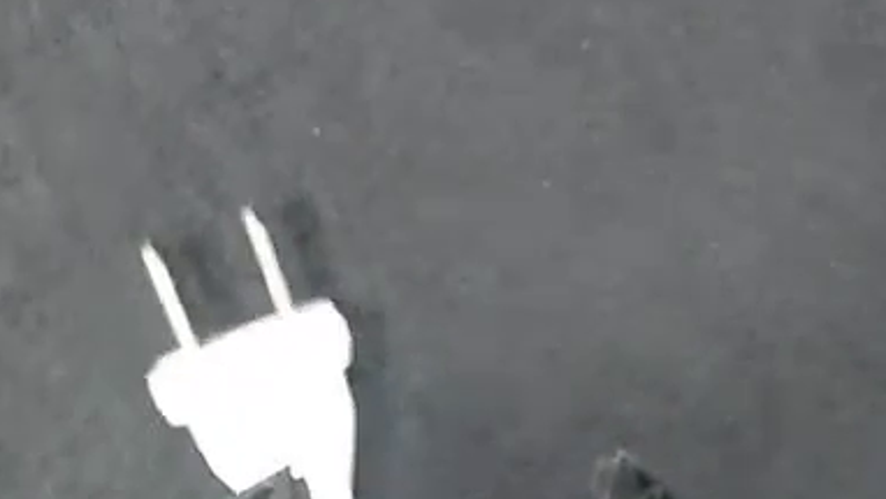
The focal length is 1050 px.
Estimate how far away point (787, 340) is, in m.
0.144
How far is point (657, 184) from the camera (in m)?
0.137
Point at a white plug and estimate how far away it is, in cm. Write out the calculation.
Pixel: (265, 402)
Edges: (209, 465), (351, 357)
Span in pixels = sqrt((351 - 209)^2 + (465 - 357)^2) = 178 px
Physical span: about 2.4 cm
Depth = focal length * physical span / span in pixels = 1050 * 2.4 / 178 = 14.2 cm
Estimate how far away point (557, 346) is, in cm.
14.2
